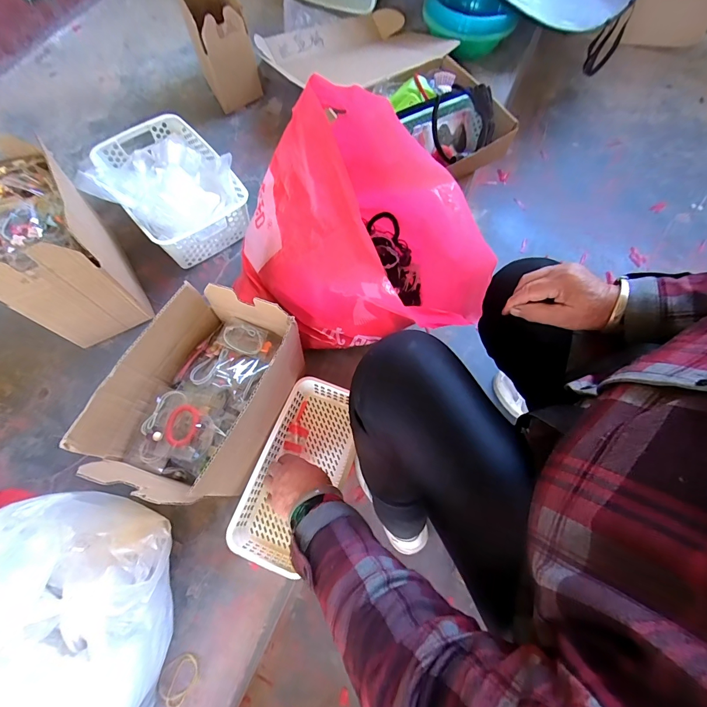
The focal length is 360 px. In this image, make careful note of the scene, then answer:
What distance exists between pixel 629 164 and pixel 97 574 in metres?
1.536

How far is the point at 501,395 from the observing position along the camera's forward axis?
0.802 metres

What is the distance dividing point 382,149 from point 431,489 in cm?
43.4

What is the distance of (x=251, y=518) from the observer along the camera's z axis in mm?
535

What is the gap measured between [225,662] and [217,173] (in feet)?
2.604

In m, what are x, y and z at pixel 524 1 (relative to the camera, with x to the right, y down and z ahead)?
(0.433, -0.893, 0.906)

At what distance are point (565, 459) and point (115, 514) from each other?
0.511m

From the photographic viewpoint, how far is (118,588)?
393 millimetres

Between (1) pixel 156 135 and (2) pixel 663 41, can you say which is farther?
(2) pixel 663 41

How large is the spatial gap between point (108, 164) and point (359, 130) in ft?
1.828

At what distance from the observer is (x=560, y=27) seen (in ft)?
3.054

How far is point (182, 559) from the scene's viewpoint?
0.520 m

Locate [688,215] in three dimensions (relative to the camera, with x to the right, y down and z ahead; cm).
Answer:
(94.2, -38.8, 100.4)

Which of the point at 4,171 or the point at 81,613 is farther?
the point at 4,171

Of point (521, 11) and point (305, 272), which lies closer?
point (305, 272)

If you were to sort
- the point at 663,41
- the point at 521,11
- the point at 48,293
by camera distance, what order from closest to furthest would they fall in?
the point at 48,293 < the point at 521,11 < the point at 663,41

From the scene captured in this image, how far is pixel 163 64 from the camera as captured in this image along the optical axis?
3.131 feet

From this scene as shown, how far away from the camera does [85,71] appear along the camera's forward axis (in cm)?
95.5

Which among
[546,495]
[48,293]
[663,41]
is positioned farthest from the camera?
[663,41]

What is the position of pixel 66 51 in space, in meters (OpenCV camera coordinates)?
(-0.801, -0.845, 0.998)

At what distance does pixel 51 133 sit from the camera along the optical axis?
84.3 centimetres

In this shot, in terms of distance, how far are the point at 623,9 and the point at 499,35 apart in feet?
1.395

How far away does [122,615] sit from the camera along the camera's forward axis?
392 mm
